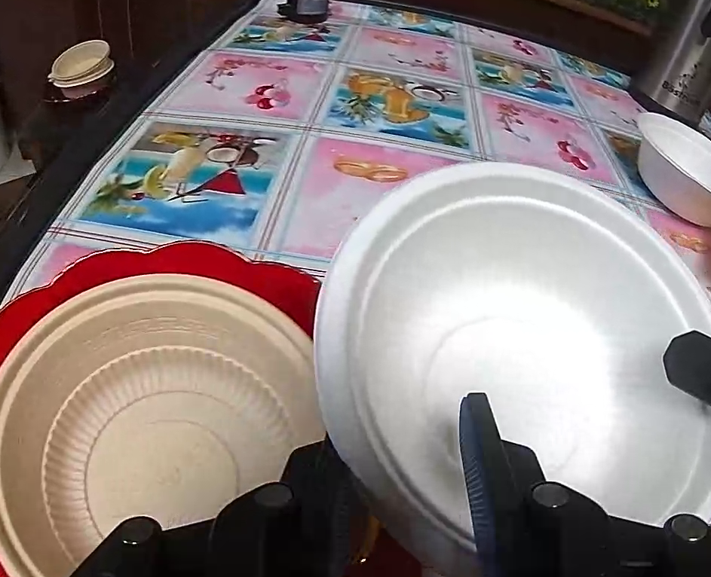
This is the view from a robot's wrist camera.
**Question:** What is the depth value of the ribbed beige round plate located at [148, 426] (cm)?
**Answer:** 18.9 centimeters

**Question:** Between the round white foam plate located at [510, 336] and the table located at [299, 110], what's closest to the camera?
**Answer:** the round white foam plate

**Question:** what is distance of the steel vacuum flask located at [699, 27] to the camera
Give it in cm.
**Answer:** 41.4 centimeters

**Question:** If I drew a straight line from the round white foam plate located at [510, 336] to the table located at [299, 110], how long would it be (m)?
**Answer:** 0.305 meters

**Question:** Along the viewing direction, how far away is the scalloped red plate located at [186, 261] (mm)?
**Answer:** 201 millimeters

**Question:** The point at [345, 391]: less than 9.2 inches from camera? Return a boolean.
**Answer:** true

